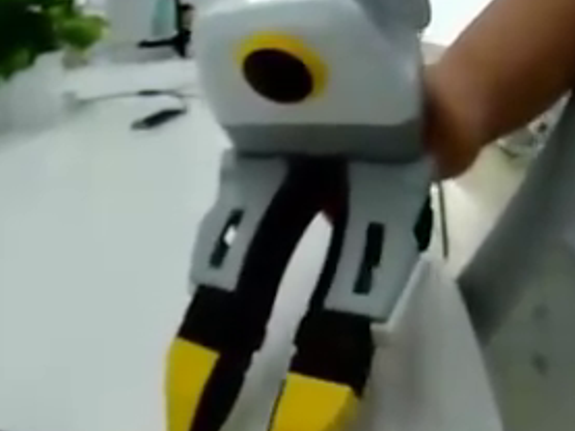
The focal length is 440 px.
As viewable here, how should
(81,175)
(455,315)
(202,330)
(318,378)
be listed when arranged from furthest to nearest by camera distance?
(81,175), (455,315), (202,330), (318,378)

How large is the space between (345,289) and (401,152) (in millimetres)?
54

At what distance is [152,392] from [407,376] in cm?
11.8

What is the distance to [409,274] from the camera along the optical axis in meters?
0.14

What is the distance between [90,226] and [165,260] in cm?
8.5

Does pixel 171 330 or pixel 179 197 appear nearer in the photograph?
pixel 171 330

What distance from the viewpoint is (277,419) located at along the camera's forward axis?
12.5 centimetres

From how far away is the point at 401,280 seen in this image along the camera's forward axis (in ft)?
0.46

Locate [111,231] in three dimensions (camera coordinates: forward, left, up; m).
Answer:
(0.307, 0.128, -0.009)

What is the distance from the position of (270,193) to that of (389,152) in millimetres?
49

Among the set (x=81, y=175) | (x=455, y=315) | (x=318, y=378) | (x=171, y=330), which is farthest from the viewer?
(x=81, y=175)

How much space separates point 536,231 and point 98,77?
49.99 inches

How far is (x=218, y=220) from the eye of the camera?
0.18 metres

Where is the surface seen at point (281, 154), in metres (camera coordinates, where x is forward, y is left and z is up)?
(0.178, 0.002, 0.025)

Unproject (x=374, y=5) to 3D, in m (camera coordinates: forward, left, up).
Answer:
(0.133, -0.031, 0.069)

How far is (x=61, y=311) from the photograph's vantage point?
21.7 cm

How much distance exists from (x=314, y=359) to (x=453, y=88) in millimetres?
156

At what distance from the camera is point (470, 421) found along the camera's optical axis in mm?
171

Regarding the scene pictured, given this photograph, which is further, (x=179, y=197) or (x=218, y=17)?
(x=179, y=197)

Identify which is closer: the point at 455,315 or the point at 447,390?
the point at 447,390

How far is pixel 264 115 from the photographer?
0.511ft

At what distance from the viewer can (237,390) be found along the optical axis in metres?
0.16

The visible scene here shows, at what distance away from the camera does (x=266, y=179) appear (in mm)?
178
